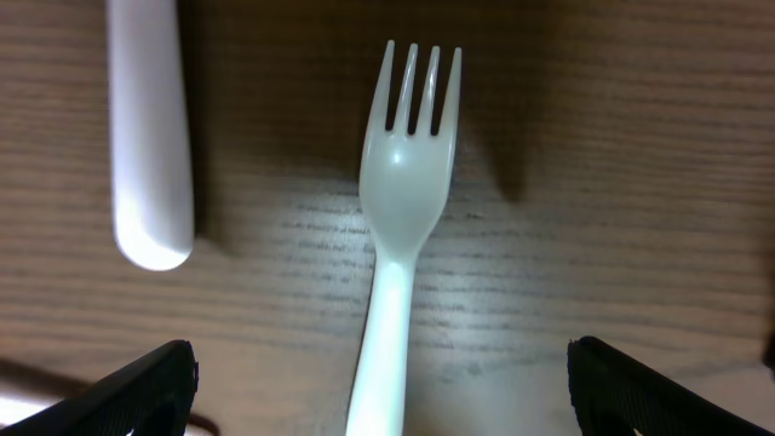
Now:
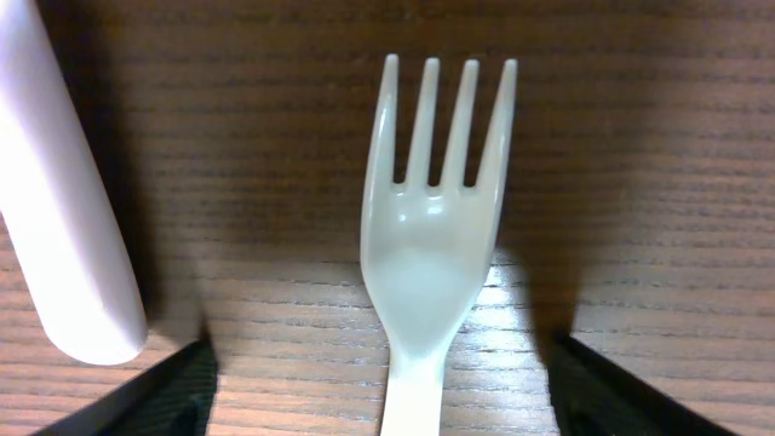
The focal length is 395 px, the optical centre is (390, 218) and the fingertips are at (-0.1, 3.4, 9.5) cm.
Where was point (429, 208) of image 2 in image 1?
[408, 149]
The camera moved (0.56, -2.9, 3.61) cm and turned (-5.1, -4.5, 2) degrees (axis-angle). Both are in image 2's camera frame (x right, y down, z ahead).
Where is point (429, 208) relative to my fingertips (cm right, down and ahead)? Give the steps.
Match in image 1: (408, 149)
Lens distortion: small
Without the rotation = (408, 149) rotated by (5.1, 4.5, -2) degrees = (437, 110)
Shift in y = 110 - 208 = -98 px
Pixels from centre = 110 - 218 = -108 px
Depth = (focal length × move down - pixels from centre × move ahead) / shift = (395 × (-2.9) - (-108) × 3.61) / (-98) = (-1145.5 - (-389.88)) / (-98) = -755.62 / (-98) = 7.7 cm
Right of the camera = (x - centre x) × depth / focal length = (429 - 390) × 7.7 / 395 = 0.8 cm
Down from the camera = (y - centre y) × depth / focal length = (208 - 218) × 7.7 / 395 = -0.2 cm
From the fingertips = (right, down, depth) - fingertips = (0.8, -0.2, 7.7) - (-0.1, 3.4, 9.5) = (0.9, -3.6, -1.8) cm
Between the fingers? no
